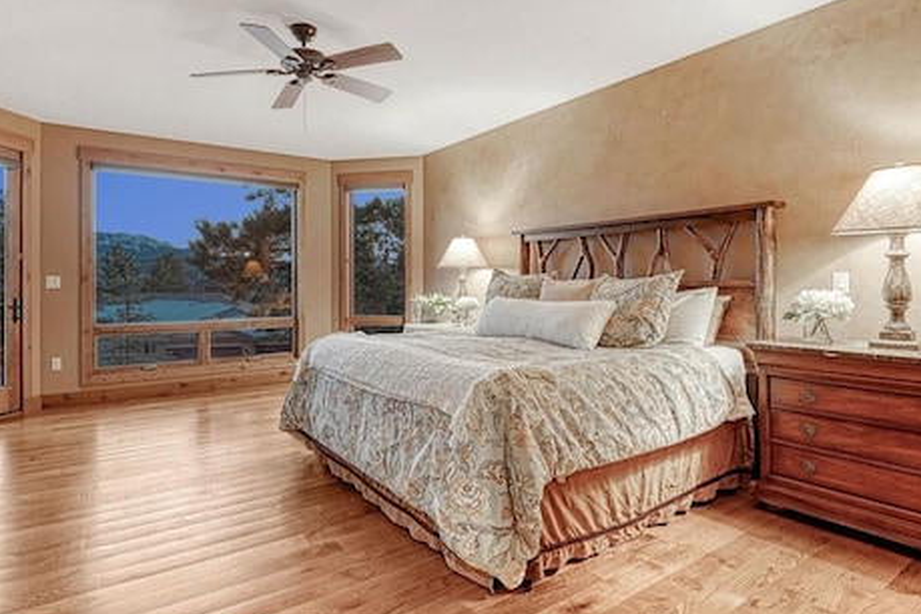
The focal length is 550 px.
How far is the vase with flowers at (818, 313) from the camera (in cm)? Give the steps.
Edge pixels: (841, 290), (806, 339)
Actual size ≈ 29.6 cm
Size in pixels = √((841 - 806)² + (339 - 290)²) = 60 px
Depth = focal length · actual size / size in pixels = 550 · 29.6 / 60 = 271.3 cm
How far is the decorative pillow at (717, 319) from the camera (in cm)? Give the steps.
Edge pixels: (725, 294), (708, 345)
Actual size ≈ 32.1 cm
Size in pixels = √((725 - 708)² + (345 - 294)²) = 54 px
Depth = focal length · actual size / size in pixels = 550 · 32.1 / 54 = 326.9 cm
